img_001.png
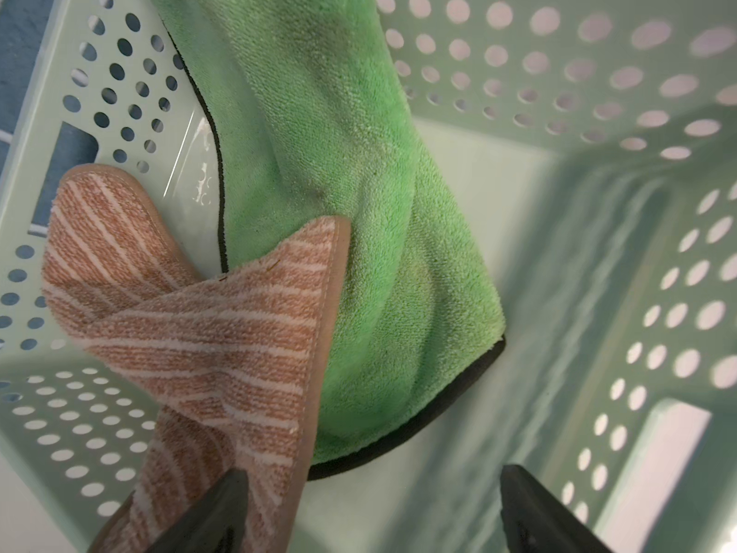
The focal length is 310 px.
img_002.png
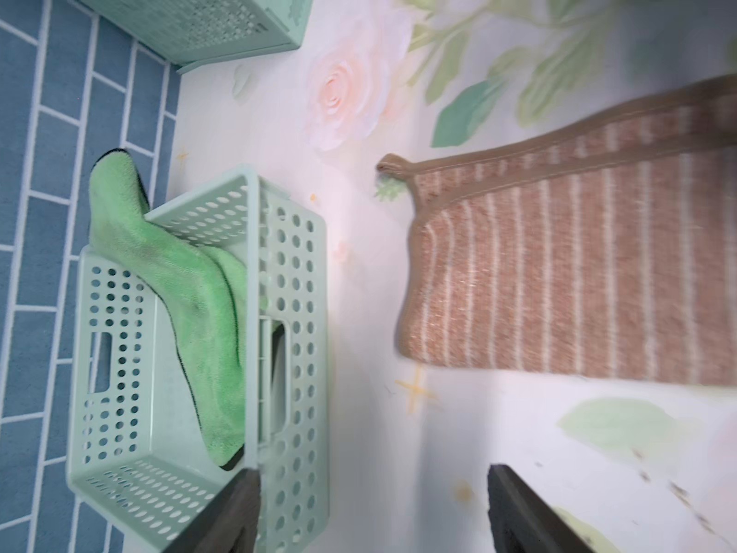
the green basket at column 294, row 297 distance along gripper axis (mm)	132
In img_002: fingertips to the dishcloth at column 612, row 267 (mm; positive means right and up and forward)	[120, 26, 82]
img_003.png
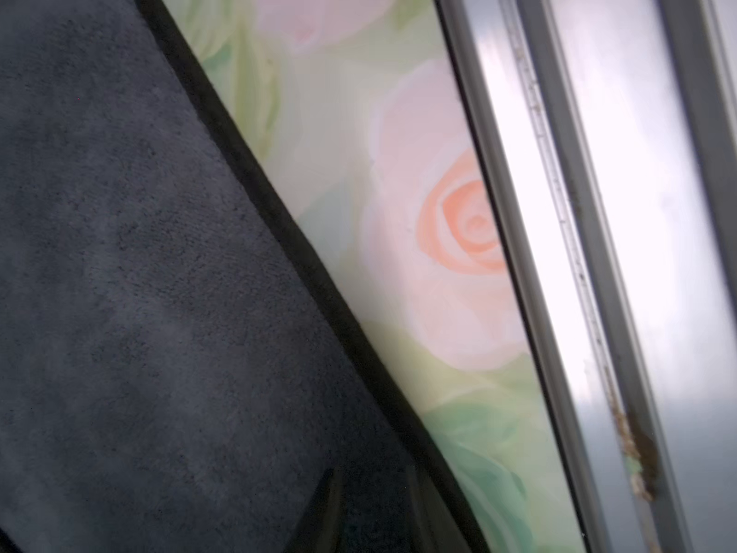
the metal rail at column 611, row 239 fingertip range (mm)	88
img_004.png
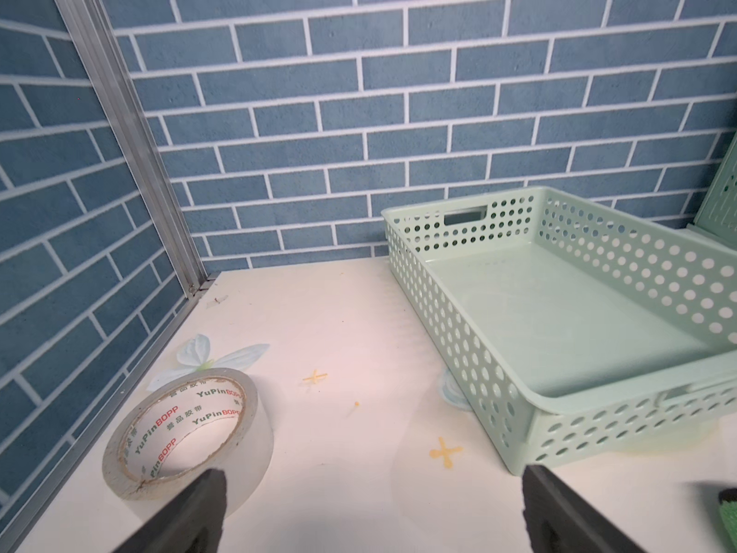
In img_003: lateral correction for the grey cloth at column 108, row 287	left
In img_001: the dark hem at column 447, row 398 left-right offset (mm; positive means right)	33
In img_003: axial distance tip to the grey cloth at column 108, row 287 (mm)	50
